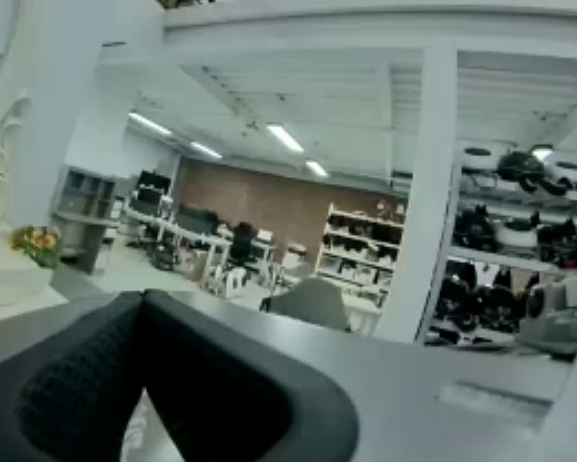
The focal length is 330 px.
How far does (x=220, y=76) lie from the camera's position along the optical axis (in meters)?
3.668

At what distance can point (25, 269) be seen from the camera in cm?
50.1

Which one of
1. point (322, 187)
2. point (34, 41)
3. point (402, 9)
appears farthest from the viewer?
point (322, 187)

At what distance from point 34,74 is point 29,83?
0.079ft

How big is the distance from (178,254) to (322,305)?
3685 millimetres

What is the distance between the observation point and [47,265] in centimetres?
60.5

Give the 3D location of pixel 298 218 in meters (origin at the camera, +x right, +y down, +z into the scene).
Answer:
(0.179, -0.213, 6.326)

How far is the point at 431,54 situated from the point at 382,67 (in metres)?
0.641

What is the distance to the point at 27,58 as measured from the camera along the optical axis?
455 mm

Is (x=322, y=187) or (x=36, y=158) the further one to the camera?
(x=322, y=187)

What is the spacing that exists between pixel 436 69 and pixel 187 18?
214.5 centimetres

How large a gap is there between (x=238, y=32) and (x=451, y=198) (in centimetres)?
205.5

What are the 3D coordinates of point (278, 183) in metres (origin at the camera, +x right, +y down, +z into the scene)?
(-0.157, -0.827, 6.098)

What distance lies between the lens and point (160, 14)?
2.648m

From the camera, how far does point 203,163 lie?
5630mm

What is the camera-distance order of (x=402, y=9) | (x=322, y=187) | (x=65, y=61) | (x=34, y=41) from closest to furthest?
(x=34, y=41), (x=65, y=61), (x=402, y=9), (x=322, y=187)

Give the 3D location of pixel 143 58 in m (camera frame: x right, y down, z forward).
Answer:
(-1.382, -1.717, 2.849)

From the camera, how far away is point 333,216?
6.455 m

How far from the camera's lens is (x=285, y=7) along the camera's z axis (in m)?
2.397

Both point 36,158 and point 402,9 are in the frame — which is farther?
point 402,9

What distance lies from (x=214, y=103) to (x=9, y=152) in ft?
12.778

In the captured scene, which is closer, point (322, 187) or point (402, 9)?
point (402, 9)

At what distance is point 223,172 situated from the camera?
5.774 m
